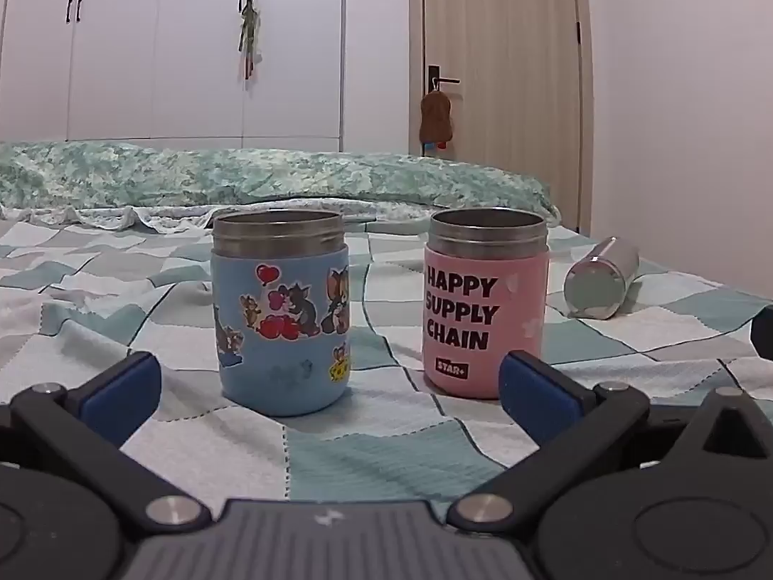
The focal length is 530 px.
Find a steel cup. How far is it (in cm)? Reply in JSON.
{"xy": [602, 277], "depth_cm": 46.0}
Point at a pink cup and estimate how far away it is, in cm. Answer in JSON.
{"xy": [485, 302], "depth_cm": 29.7}
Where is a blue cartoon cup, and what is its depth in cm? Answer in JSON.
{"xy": [281, 312], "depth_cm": 27.6}
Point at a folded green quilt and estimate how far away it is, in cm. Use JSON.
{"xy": [220, 174], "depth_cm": 116.7}
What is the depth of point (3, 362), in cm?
30.7
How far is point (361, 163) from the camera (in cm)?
118.5
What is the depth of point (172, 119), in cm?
223.7
